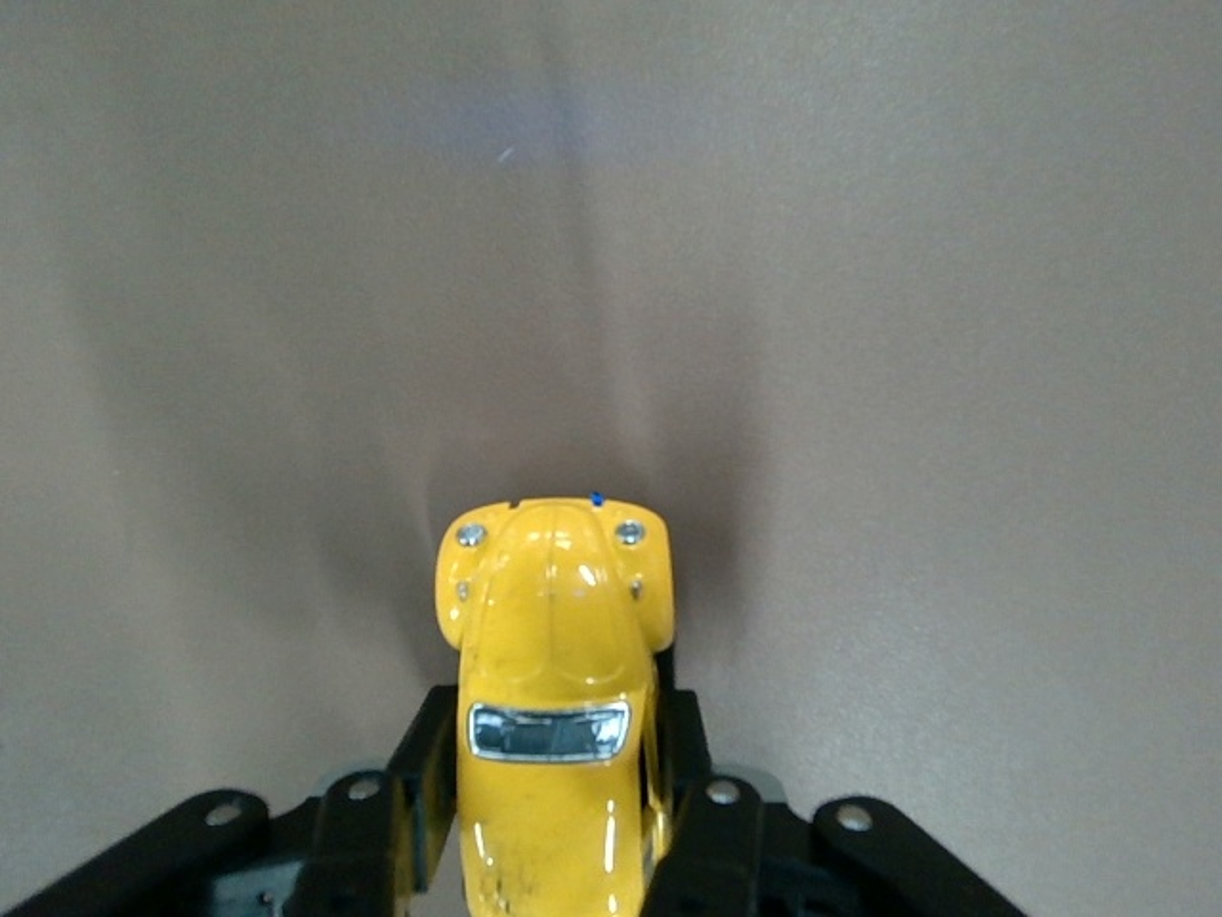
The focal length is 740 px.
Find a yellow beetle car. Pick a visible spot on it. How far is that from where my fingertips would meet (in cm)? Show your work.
Where the fingertips would meet: at (567, 730), depth ≈ 16.4 cm
Yellow beetle car: at (554, 587), depth ≈ 13.4 cm
Forward = object depth - fingertip depth = 13.4 - 16.4 = -3.0 cm
Right of the fingertips ≈ 0.0 cm
Down from the fingertips ≈ -3.7 cm
Total distance = √(forward² + right² + down²) = √((-3.0)² + 0.0² + (-3.7)²) = 4.8 cm
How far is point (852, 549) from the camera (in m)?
0.153
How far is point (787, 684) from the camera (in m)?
0.160
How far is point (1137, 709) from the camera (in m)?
0.156
